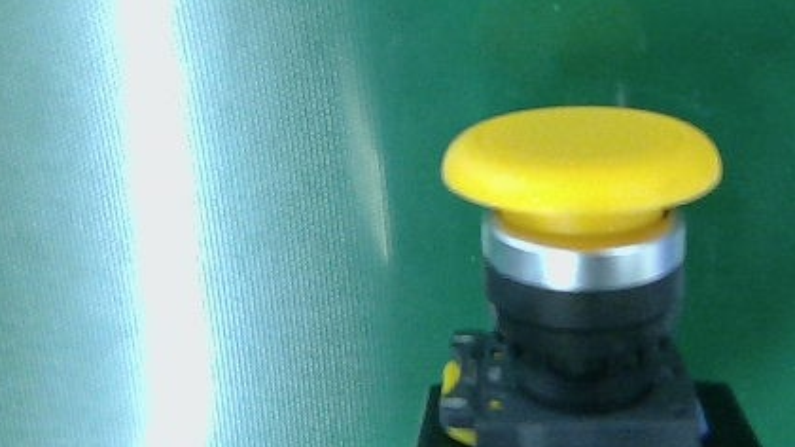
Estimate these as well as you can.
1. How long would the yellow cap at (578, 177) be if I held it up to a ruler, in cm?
4.3
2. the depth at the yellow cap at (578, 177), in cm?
13.0
